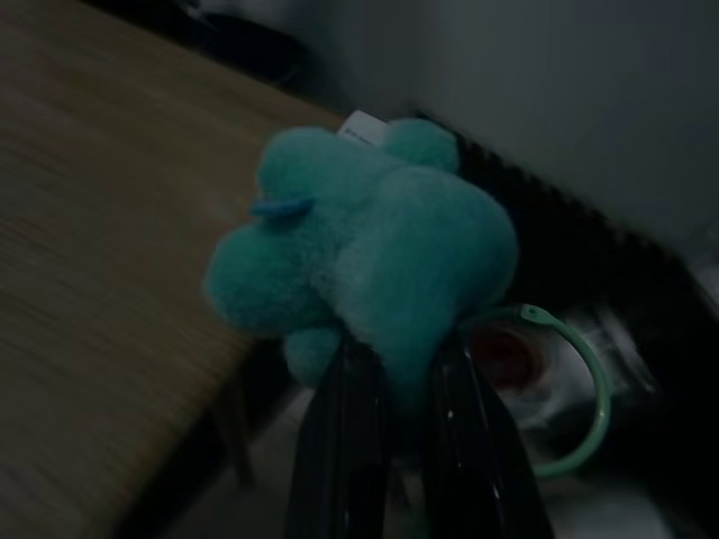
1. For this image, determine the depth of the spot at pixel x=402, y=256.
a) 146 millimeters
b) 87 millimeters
b
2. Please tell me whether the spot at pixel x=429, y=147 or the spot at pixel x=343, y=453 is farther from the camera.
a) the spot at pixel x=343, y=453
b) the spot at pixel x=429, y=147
b
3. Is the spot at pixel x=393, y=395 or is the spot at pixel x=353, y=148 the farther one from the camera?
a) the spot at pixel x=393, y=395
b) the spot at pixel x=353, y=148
b
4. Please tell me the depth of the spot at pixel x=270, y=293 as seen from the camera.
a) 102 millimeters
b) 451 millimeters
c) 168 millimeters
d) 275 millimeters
a
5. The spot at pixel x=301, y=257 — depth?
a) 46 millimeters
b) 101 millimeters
b
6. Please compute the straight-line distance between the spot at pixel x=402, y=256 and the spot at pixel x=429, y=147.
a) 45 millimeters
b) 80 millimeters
a
